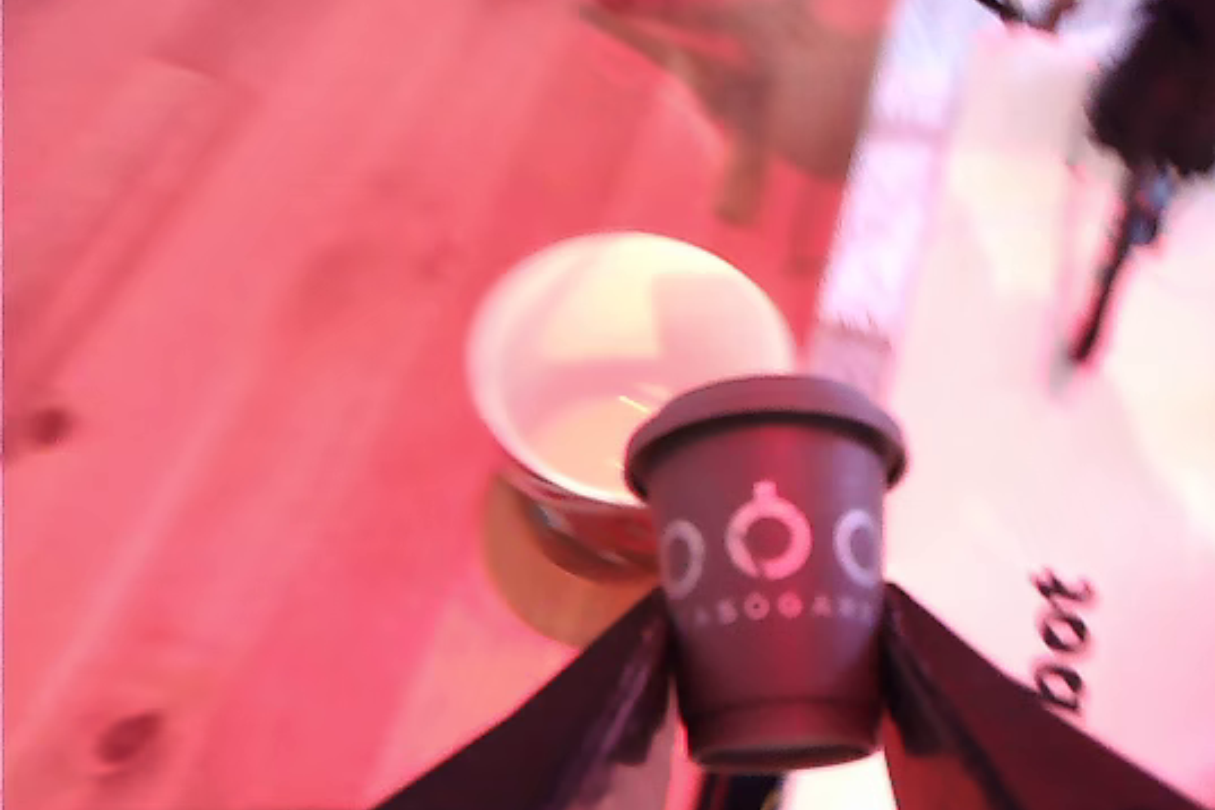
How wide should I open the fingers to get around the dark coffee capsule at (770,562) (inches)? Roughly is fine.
1 inch.
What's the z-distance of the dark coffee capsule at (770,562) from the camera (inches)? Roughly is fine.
4 inches.
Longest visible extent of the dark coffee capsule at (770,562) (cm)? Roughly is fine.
4 centimeters.
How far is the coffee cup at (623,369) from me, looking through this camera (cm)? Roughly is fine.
32 centimeters.
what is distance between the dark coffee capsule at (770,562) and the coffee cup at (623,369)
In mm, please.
212 millimeters.
